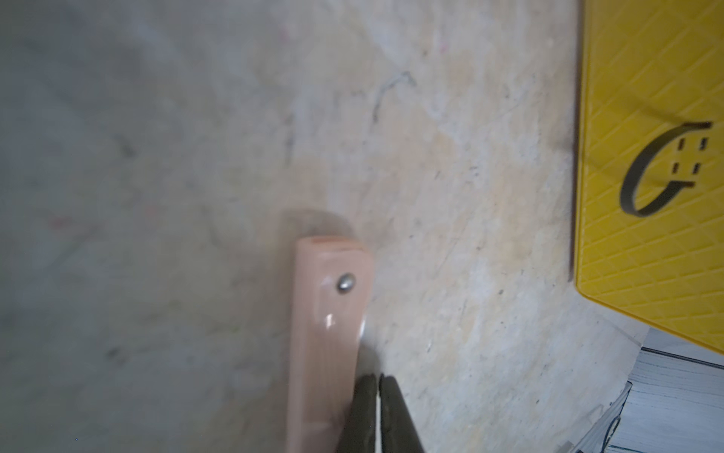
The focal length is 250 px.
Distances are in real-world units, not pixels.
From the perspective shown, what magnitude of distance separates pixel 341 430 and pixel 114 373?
62 millimetres

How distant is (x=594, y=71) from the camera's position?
0.106m

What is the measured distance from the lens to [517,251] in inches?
5.04

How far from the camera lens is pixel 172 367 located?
0.058 meters

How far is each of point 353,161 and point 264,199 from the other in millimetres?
25

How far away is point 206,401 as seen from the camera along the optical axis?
0.064 metres

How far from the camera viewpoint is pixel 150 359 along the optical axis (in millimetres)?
55

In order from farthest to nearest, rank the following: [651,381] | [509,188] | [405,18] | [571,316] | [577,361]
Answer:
[651,381] → [577,361] → [571,316] → [509,188] → [405,18]

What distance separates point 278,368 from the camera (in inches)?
2.86

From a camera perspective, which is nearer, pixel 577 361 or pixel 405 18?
pixel 405 18

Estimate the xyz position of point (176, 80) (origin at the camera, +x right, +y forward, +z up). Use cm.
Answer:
(-3.5, 4.6, 2.7)

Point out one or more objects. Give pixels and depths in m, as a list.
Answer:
- worktop [157,157]: 0.047 m

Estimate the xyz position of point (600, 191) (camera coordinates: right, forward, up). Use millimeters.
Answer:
(117, 128, 22)

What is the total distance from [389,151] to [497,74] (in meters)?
0.050

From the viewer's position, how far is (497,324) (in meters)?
0.138

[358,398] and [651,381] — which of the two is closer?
[358,398]

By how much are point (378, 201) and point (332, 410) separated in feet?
0.202

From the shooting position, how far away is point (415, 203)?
0.084 m
